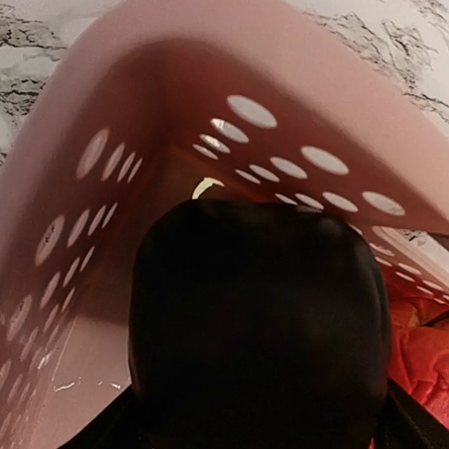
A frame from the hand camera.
**Would you say the end effector should go up or down, in its camera view, to point directly at the bag at (260, 333)?**
Needs to go up.

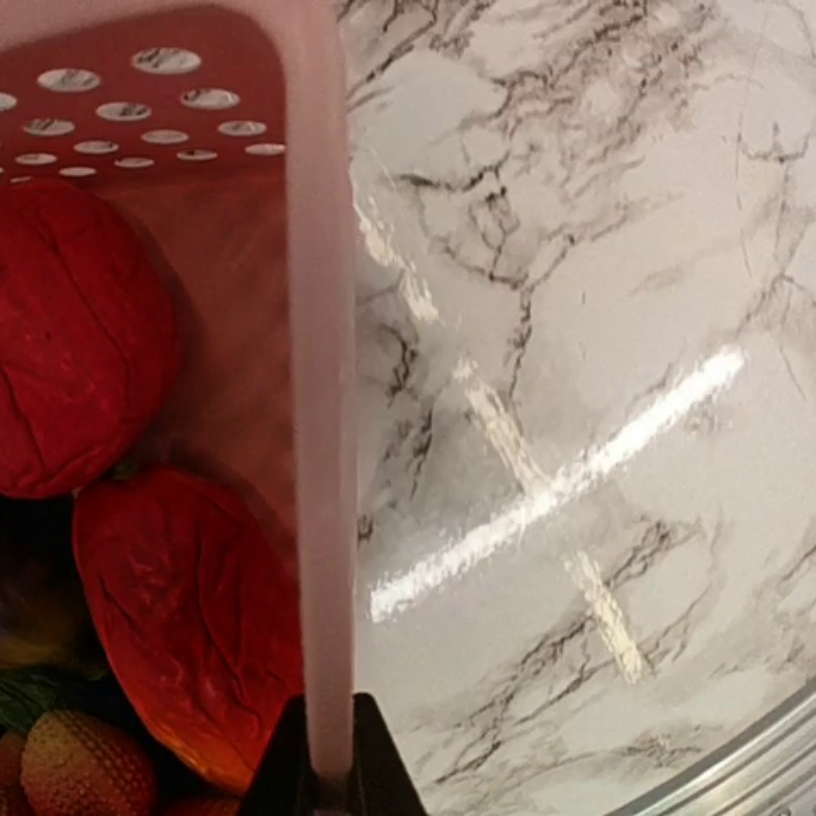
**Would you say the end effector should go up or down, in its camera view, to point directly at the basket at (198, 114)?**
Needs to go up.

